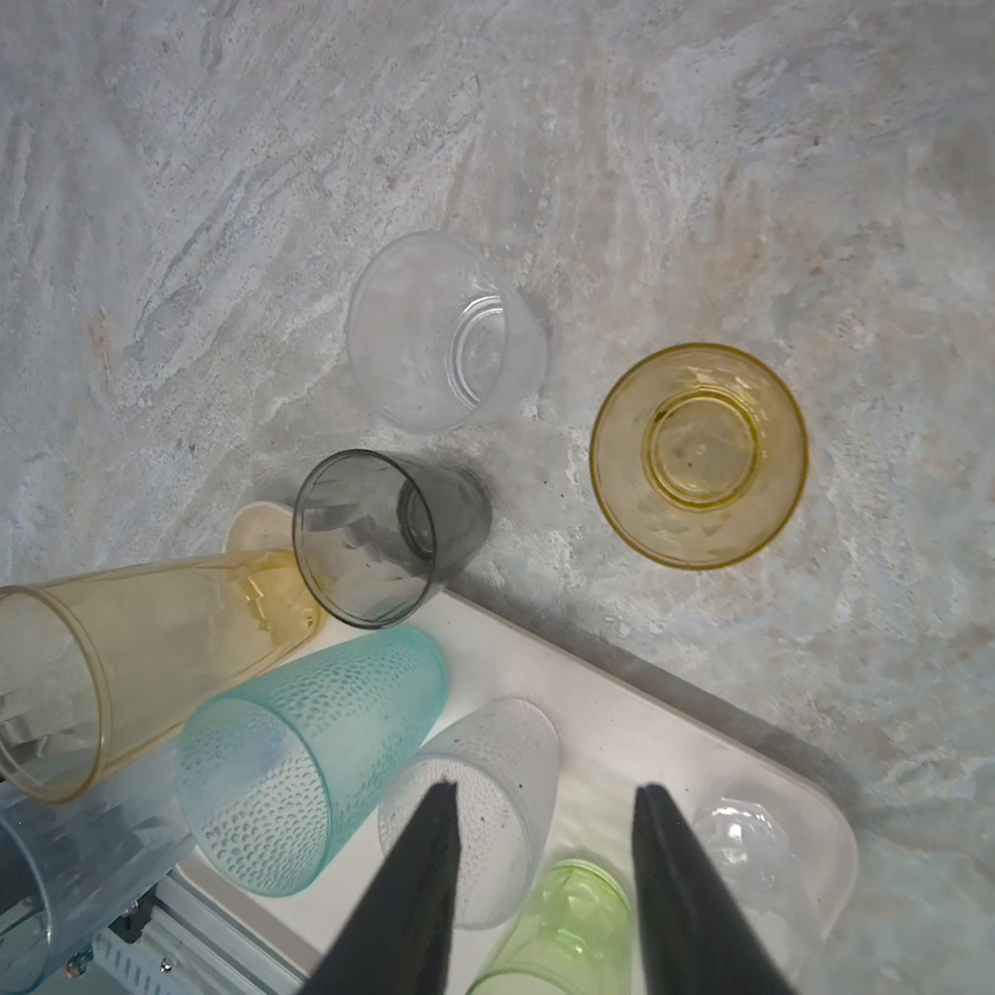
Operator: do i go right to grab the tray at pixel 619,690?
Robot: yes
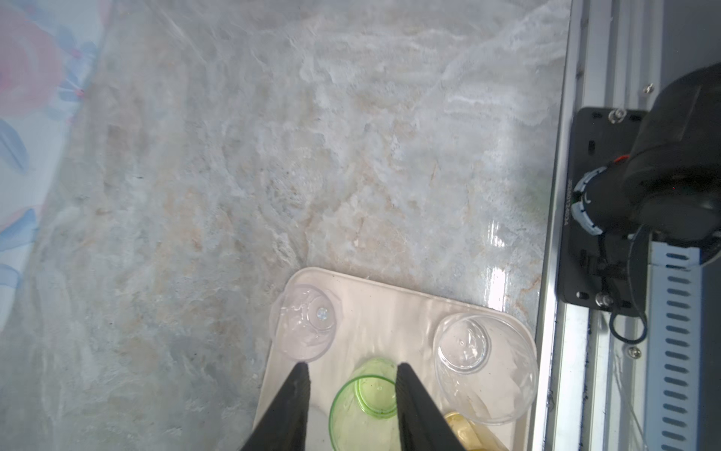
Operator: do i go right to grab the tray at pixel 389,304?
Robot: yes
